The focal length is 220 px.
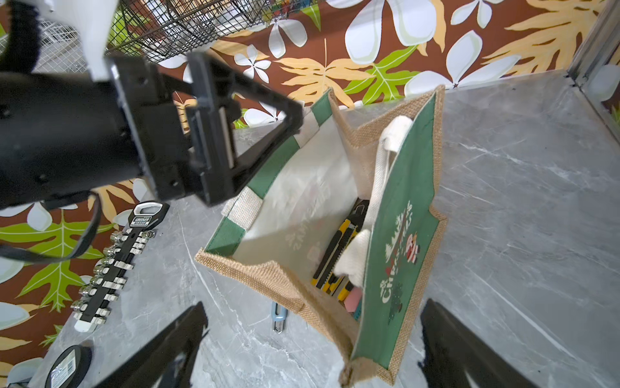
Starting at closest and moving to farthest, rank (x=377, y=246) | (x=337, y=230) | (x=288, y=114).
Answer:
(x=288, y=114)
(x=377, y=246)
(x=337, y=230)

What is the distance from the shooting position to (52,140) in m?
0.097

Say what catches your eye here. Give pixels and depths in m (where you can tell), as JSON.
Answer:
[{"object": "socket rack", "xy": [110, 265], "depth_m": 0.574}, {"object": "pouch", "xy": [402, 255]}]

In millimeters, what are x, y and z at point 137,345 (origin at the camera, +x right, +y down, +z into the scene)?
(-352, 290, 445)

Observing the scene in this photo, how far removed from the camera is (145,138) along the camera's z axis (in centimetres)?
10.2

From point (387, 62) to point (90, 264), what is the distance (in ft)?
3.203

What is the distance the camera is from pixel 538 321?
275 millimetres

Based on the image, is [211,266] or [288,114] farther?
[211,266]

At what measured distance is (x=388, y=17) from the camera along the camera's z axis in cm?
45.2

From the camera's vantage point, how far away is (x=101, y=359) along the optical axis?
456mm

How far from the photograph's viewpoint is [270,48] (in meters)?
0.543

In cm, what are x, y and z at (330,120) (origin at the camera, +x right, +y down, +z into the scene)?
(3.1, -9.6, 30.6)

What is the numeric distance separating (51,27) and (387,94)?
2.825 feet

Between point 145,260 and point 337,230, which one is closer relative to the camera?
point 337,230

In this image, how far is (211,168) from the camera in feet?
0.354

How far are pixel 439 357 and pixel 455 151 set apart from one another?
44.7 cm

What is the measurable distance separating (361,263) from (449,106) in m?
0.502

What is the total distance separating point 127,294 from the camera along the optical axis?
52.5 cm
